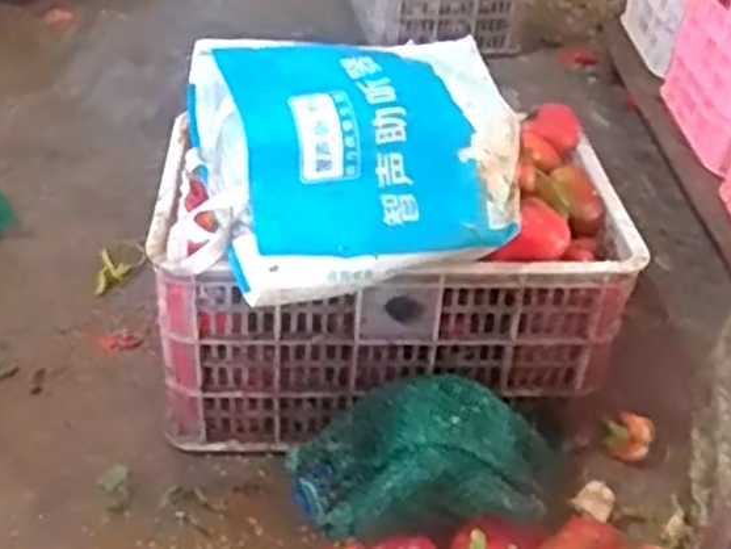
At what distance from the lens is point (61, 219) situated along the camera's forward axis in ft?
4.802

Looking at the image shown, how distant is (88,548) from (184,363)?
218mm

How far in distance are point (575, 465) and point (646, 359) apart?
0.804ft

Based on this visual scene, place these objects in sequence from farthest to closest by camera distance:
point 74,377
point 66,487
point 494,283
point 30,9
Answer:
1. point 30,9
2. point 74,377
3. point 66,487
4. point 494,283

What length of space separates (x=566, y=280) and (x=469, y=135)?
17.9 cm

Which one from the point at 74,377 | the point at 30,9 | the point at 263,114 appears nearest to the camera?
the point at 263,114

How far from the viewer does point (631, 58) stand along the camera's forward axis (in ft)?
6.168

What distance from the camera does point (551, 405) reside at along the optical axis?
111.6 cm

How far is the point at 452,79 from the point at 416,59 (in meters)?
0.048

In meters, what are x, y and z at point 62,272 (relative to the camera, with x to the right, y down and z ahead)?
(-0.466, -0.003, 1.389)

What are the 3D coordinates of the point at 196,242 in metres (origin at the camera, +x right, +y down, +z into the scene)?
(-0.166, -0.031, 0.888)

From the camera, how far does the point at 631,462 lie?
107.8 centimetres

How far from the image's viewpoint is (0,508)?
3.248 ft

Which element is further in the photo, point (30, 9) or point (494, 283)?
point (30, 9)

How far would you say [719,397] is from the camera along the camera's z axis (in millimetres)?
1070

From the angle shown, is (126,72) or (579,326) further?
(126,72)

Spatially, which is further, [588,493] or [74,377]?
[74,377]

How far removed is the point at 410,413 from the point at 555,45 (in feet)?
4.401

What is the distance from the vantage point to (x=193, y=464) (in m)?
1.056

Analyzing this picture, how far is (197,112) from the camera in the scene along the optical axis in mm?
965

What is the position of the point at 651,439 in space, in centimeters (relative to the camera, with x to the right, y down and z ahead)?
(34.6, 20.0, 111.7)

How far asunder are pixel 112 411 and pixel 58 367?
0.132 meters

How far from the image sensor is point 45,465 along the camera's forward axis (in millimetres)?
1048
